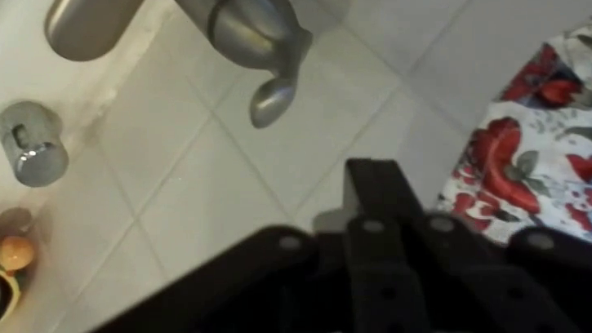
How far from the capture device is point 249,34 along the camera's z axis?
328 mm

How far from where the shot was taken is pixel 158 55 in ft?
1.647

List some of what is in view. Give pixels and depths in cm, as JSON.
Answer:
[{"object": "metal cap", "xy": [37, 152], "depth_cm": 45.1}]

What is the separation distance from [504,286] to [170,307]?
0.056m

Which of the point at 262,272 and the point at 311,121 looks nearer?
the point at 262,272

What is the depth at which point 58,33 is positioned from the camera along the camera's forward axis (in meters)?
0.462

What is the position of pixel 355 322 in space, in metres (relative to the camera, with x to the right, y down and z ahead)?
(0.009, 0.024, 0.093)

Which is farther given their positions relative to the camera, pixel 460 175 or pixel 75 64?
pixel 75 64

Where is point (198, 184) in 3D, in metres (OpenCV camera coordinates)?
(-0.073, 0.013, 0.443)

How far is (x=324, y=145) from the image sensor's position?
37.7 cm

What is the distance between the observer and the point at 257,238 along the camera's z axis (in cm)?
12.2

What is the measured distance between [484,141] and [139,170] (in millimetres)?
339

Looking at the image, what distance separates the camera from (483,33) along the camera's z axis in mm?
321

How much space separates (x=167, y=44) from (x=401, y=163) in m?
0.250

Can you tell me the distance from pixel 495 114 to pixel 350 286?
128mm

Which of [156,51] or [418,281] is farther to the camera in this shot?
[156,51]

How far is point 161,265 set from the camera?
0.454m

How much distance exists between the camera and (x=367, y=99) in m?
0.361
